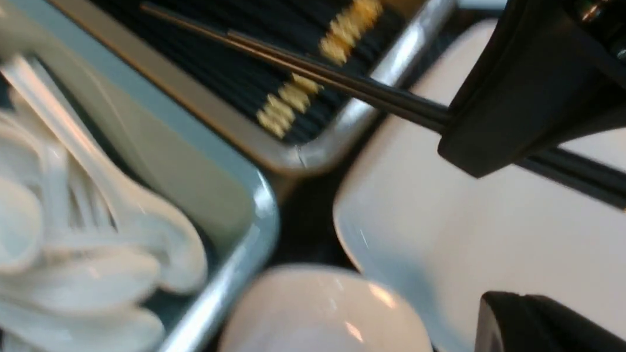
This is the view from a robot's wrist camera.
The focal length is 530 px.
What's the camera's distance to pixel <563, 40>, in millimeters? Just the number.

140

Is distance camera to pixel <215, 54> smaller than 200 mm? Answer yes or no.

No

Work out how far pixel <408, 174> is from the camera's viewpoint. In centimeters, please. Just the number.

37.7

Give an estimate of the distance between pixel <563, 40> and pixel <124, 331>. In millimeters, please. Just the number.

256

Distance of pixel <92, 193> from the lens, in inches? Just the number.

12.8

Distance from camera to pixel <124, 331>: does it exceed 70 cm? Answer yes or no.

No

